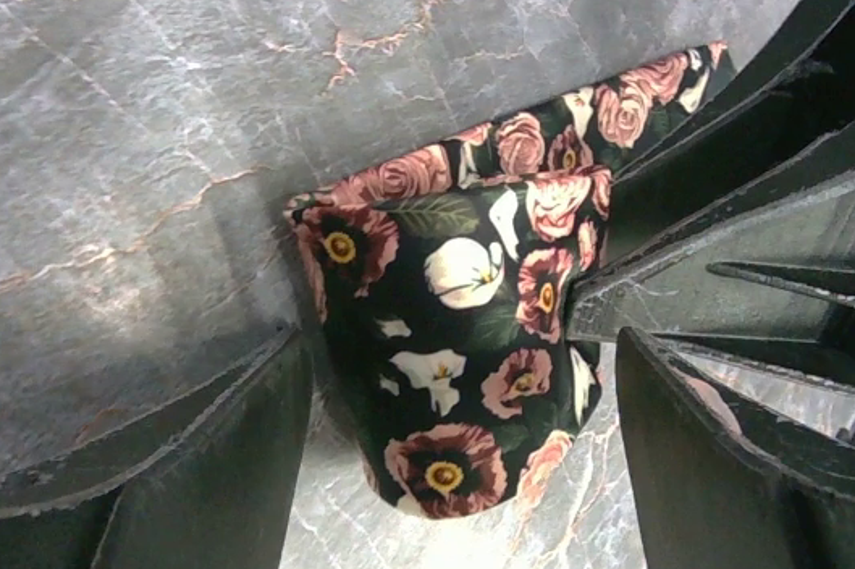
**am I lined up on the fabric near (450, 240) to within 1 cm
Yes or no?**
No.

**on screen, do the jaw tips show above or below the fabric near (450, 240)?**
Below.

